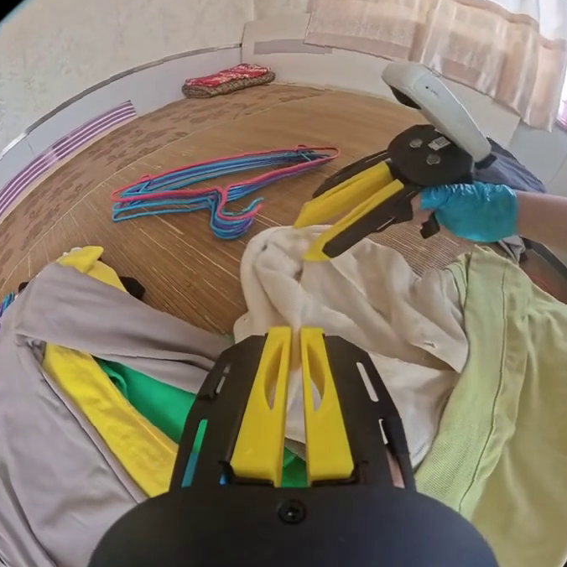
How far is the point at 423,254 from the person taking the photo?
387mm

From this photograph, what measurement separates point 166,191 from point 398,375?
54.8 cm

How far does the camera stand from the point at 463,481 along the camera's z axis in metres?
0.156

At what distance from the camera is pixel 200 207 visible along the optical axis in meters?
0.499

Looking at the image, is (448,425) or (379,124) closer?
(448,425)

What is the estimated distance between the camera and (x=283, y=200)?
1.663ft

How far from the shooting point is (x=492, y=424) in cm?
19.3

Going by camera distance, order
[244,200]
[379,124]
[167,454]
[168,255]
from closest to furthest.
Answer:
[167,454] < [168,255] < [244,200] < [379,124]

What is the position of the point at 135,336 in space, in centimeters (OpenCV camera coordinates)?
(-17.2, 5.4, 23.9)

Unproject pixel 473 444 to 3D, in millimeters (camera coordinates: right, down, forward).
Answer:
(232, 187, 181)

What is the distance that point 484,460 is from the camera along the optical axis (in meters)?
0.167

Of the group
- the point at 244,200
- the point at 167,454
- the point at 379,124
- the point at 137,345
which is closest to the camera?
the point at 167,454

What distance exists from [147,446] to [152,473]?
0.092ft

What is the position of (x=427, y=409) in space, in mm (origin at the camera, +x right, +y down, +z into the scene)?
(166, 140, 212)

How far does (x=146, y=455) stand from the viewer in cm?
17.2

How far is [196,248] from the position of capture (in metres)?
0.432

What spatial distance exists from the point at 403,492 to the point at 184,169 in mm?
680

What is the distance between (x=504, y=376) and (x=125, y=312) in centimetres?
52.1

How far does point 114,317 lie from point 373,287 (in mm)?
329

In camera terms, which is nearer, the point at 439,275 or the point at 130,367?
the point at 130,367

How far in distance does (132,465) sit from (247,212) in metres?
0.386

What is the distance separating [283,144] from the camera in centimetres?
72.6

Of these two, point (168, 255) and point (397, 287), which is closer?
point (397, 287)
